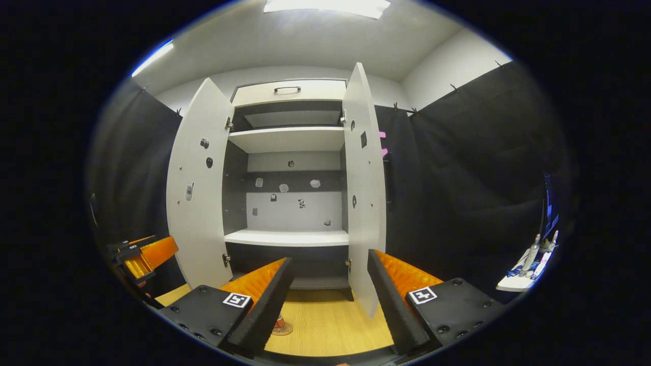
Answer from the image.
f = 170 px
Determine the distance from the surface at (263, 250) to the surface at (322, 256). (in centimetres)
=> About 32.7 centimetres
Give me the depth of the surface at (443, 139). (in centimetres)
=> About 91.5 centimetres
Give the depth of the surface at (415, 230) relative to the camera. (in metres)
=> About 1.031 metres
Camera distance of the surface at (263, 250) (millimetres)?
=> About 794 millimetres
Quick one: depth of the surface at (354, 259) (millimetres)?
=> About 470 millimetres
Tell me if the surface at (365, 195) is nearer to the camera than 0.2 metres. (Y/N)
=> N
